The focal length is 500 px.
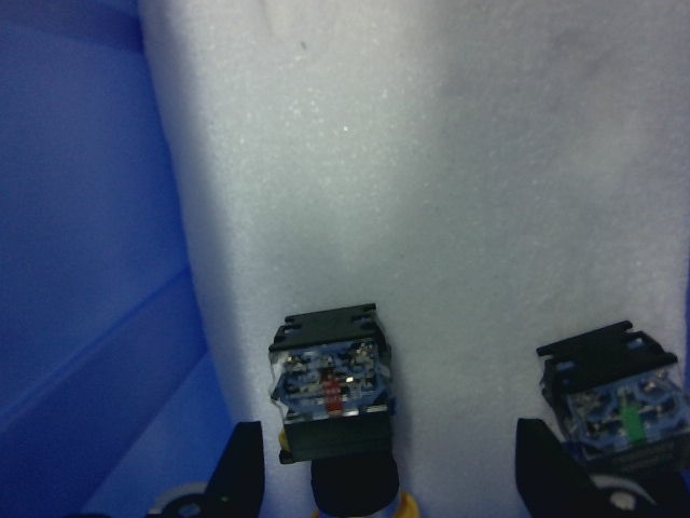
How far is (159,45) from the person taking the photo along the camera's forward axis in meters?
0.179

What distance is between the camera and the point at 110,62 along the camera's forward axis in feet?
0.533

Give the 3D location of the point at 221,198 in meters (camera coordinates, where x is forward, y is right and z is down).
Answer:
(0.191, -0.048, -0.024)

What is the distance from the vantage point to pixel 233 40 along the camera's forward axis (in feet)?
0.580

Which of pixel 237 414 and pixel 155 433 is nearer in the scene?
pixel 155 433

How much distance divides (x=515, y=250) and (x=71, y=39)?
6.41 inches

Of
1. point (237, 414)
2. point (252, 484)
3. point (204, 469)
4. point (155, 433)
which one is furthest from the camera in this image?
point (237, 414)

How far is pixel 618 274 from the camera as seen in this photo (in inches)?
7.38

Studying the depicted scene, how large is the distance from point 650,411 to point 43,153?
20.1 centimetres

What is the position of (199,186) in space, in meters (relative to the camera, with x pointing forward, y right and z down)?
(0.191, -0.056, -0.029)

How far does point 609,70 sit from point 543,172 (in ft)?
0.131

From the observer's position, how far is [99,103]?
0.157 m

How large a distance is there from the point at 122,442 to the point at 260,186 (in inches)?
3.86

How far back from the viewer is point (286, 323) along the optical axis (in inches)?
7.70

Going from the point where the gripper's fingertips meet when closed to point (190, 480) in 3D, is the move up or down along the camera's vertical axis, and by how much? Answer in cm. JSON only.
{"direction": "down", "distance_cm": 2.1}

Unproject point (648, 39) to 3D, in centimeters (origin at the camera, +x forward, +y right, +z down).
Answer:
(17.0, 10.3, -7.6)

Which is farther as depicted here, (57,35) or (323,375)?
(323,375)

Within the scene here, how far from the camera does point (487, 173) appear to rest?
183 millimetres

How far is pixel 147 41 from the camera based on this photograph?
0.179 m

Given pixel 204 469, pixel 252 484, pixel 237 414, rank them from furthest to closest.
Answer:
1. pixel 237 414
2. pixel 204 469
3. pixel 252 484

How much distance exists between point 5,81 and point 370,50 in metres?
0.110

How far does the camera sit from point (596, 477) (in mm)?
169

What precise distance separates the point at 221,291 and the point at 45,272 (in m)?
0.076

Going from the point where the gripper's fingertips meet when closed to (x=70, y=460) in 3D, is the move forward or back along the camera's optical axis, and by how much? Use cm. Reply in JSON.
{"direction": "back", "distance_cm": 3.1}

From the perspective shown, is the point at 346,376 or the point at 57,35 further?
the point at 346,376

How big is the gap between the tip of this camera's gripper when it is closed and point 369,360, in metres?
0.027

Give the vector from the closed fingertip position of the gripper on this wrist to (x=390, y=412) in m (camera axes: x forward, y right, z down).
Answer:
(0.014, 0.003, -0.005)
